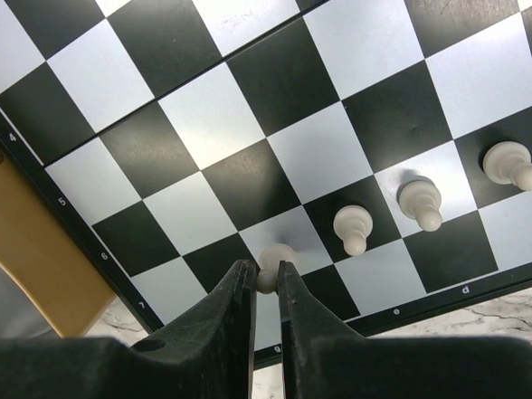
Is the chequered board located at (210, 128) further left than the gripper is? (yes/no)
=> yes
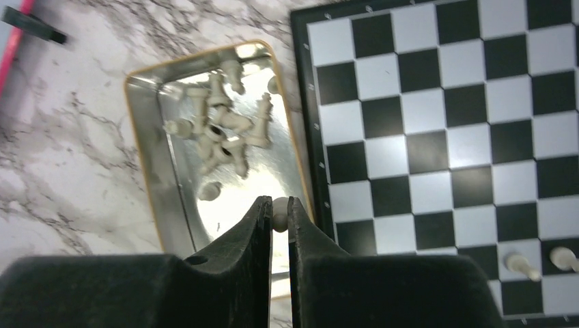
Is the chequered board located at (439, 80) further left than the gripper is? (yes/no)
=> no
